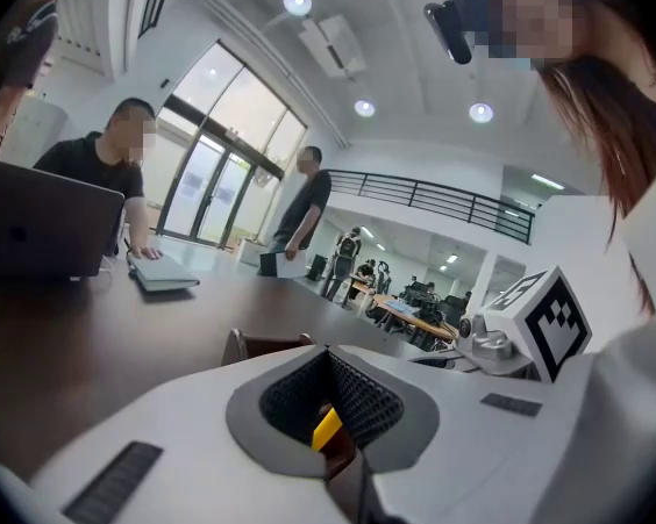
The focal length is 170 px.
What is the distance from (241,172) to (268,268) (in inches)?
138.29

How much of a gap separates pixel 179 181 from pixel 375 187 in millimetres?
4345

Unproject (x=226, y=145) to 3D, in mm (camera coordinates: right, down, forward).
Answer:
(-2064, -2376, 2883)

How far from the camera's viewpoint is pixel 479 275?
2818 millimetres

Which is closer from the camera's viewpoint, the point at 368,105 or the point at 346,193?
the point at 368,105

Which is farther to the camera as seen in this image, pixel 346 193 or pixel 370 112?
pixel 346 193

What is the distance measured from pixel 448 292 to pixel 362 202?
516.8cm

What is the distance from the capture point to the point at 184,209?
278.0cm

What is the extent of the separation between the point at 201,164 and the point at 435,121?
5628 mm

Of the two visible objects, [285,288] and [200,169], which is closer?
[285,288]

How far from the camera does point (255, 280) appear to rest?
68.9 cm

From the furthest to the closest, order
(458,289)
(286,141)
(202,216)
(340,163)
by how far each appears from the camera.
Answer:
1. (458,289)
2. (340,163)
3. (286,141)
4. (202,216)

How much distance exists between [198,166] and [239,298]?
3694 millimetres

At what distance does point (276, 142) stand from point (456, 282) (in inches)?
307.40

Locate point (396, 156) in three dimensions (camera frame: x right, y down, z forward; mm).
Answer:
(1795, -2786, 4049)

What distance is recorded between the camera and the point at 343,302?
345.2 cm

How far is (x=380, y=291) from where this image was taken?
2322mm

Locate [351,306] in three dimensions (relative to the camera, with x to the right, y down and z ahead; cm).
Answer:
(50.4, 93.6, 362.8)

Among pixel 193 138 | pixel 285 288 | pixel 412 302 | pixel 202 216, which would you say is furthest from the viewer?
pixel 202 216

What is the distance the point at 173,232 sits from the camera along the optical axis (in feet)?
9.049

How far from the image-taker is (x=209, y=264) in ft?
8.649

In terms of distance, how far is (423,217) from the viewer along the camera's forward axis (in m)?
3.563

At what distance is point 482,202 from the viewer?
9.757 feet
